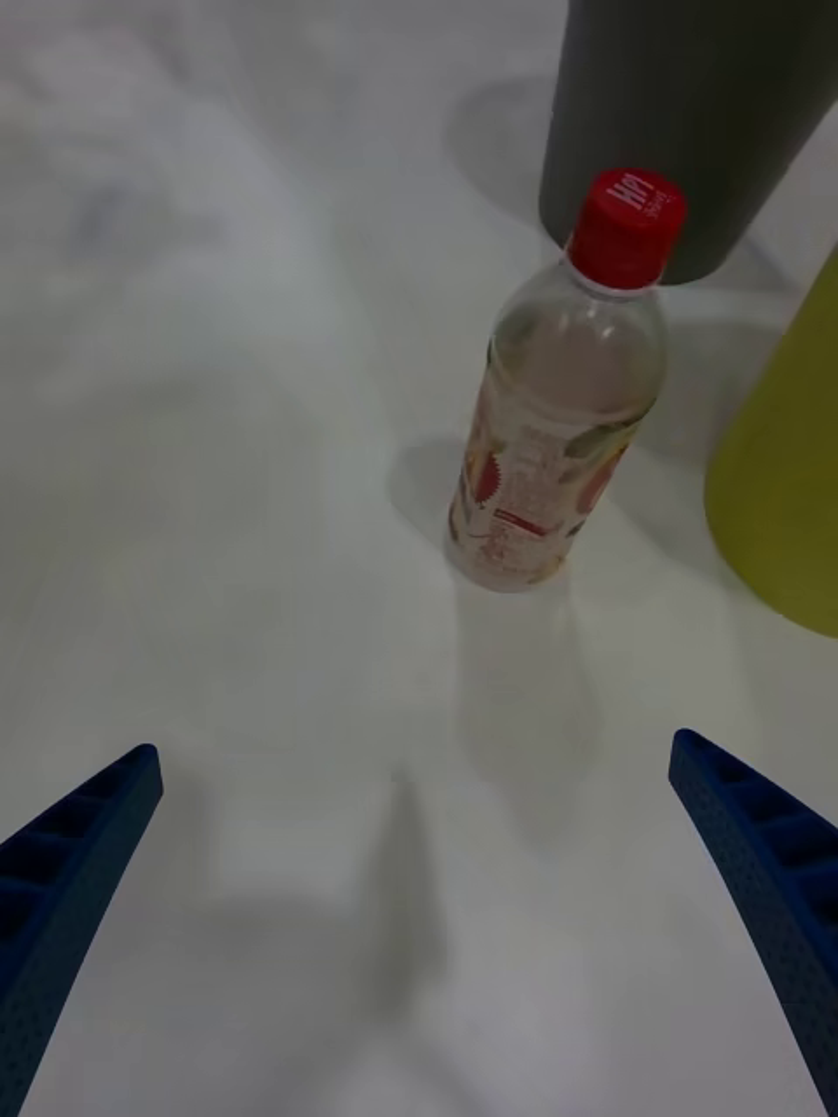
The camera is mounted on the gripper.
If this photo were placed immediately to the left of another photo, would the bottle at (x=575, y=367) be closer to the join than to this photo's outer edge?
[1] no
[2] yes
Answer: 2
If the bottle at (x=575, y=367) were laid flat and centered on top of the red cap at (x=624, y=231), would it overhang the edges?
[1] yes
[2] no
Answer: 1
